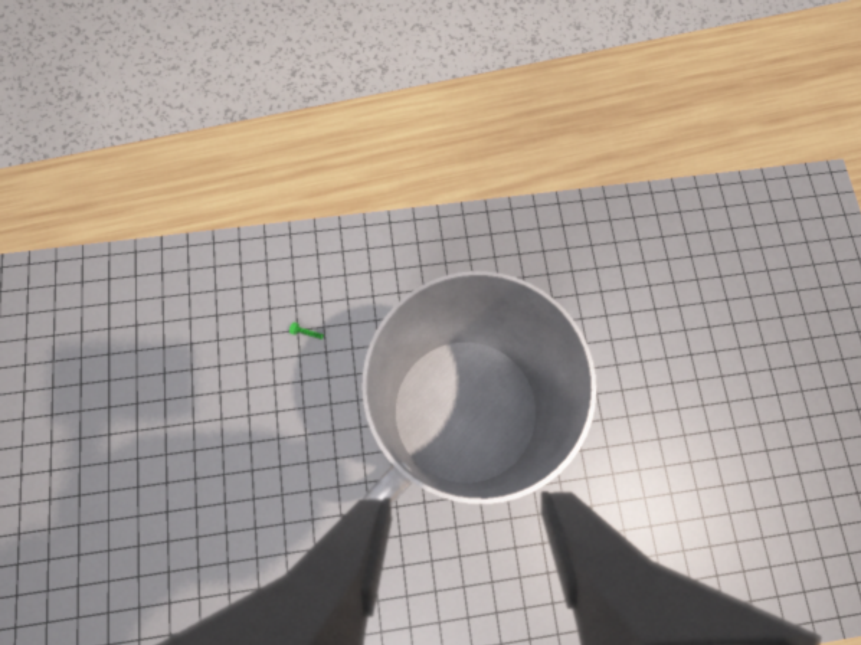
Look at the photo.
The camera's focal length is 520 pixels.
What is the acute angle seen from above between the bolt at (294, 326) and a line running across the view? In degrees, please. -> 17
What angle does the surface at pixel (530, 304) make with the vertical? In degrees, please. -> 1
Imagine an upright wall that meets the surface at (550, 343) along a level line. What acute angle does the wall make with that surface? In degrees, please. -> 1
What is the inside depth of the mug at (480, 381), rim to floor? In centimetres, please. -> 11.0
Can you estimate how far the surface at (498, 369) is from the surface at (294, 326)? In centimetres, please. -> 12.4
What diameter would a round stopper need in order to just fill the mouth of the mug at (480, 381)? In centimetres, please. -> 8.5
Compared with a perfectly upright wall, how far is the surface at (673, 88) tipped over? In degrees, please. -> 90
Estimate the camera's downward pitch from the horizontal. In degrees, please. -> 75
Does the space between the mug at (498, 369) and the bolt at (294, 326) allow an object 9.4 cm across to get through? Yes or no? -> No
